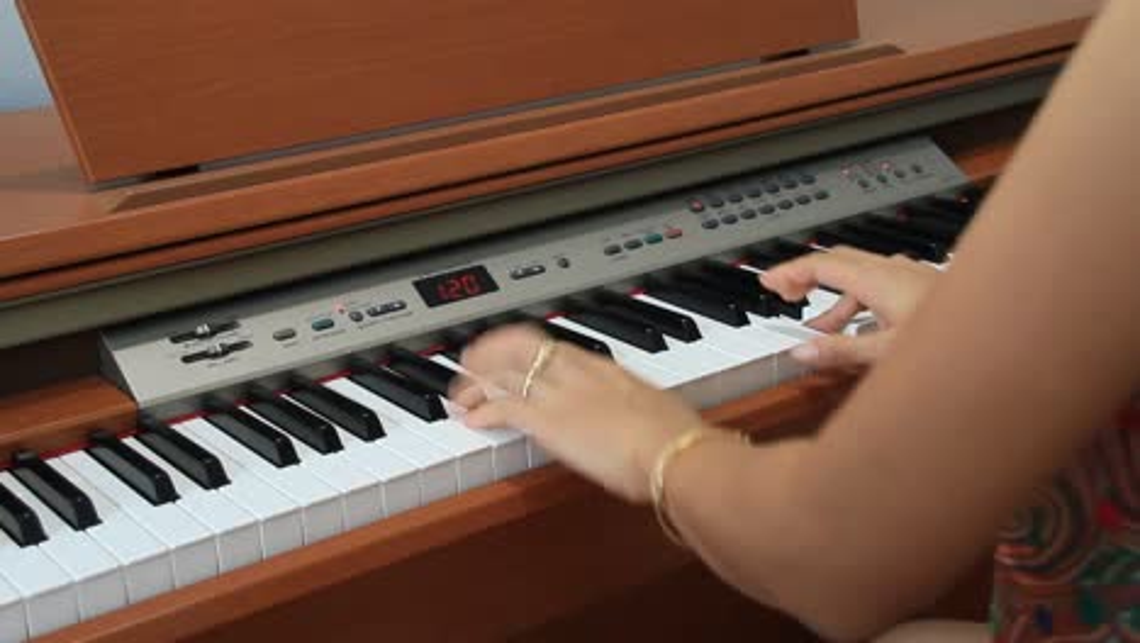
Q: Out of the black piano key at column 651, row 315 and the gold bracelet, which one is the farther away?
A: The black piano key.
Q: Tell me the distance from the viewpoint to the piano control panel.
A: 1.46 meters.
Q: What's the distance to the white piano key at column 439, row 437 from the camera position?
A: 1.27 meters.
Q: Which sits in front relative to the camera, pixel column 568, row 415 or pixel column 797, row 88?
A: Pixel column 568, row 415.
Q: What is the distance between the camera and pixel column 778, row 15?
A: 1.62 meters.
